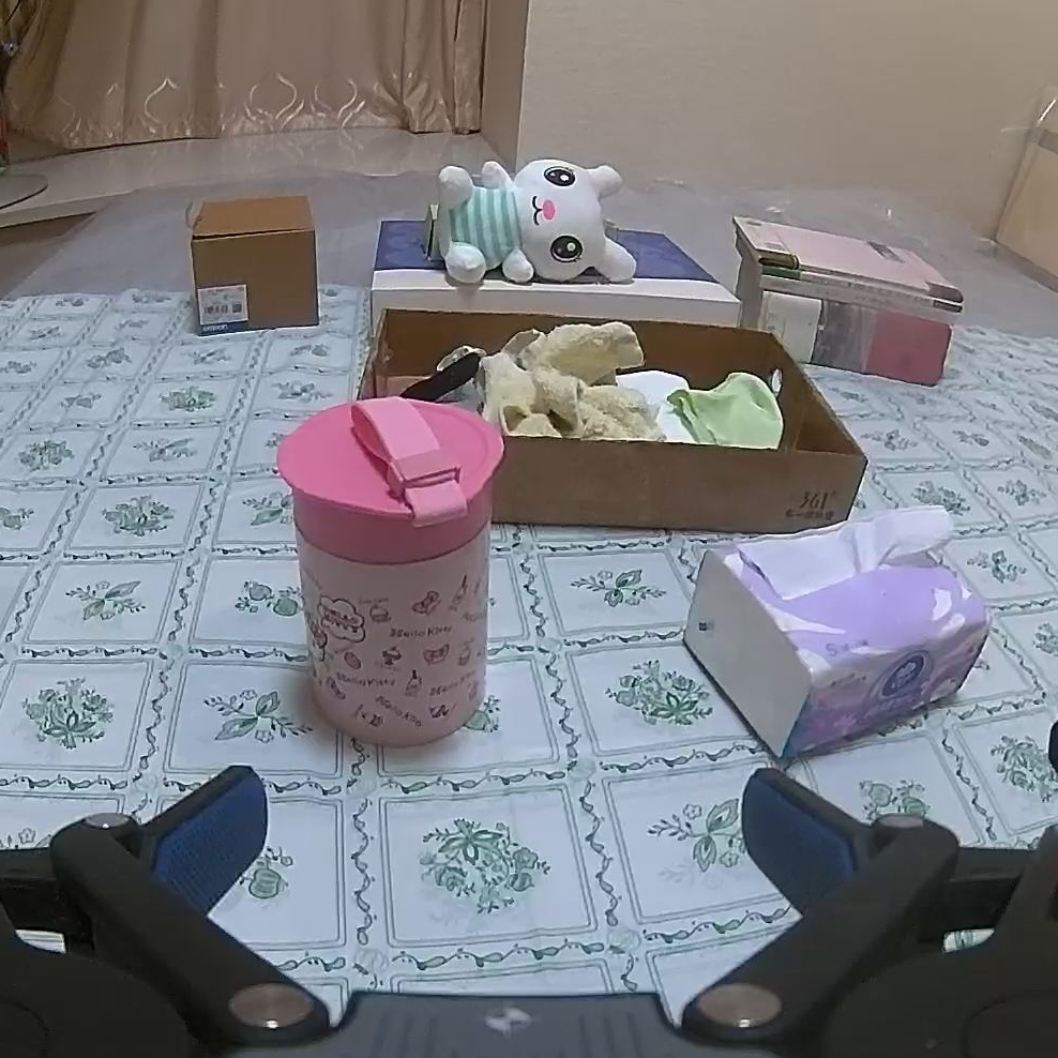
[request] If the camera focused exactly on the white plush bunny, would the pink tumbler be blurred because it lies in front of the focus or behind the focus? Return JSON.
[reply] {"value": "in front of the focus"}
[request] If a ripple spread out evenly in all directions from the camera, which object would it pass second, the white plush bunny or the pink tumbler? Return JSON.
[reply] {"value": "the white plush bunny"}
[request] Turn the image a quarter turn counterclockwise. Which of the pink tumbler or the white plush bunny would then be further left? Return JSON.
[reply] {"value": "the white plush bunny"}
